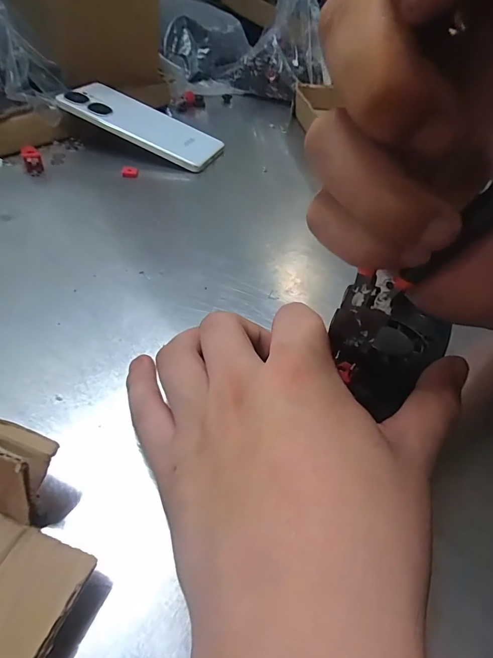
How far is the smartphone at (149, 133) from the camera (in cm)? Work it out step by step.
Opposite edges: (70, 91), (214, 160)
True size across the view ≈ 16.8 cm
Size in the image = √((214 - 70)² + (160 - 91)²) = 160 px
Focal length ≈ 380 px
Distance = focal length · true size / size in the image = 380 · 16.8 / 160 = 39.9 cm
